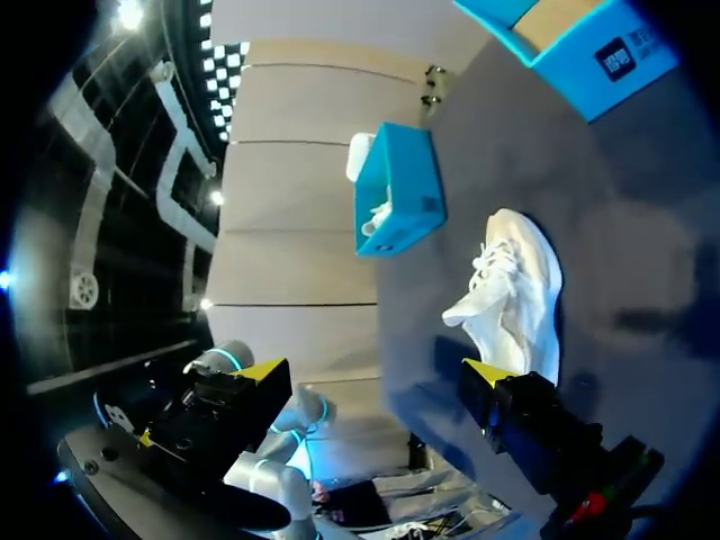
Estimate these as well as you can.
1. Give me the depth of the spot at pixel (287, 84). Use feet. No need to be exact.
Approximately 5 feet.
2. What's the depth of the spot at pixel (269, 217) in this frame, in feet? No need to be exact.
Approximately 6 feet.
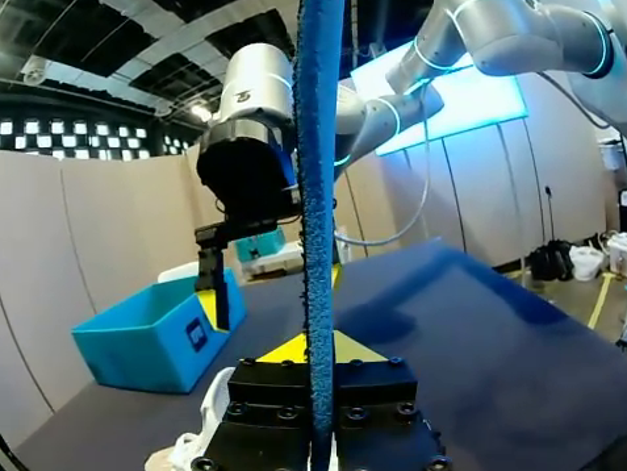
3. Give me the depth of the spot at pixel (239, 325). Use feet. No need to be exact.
Approximately 2 feet.
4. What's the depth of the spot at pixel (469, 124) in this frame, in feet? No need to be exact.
Approximately 4 feet.
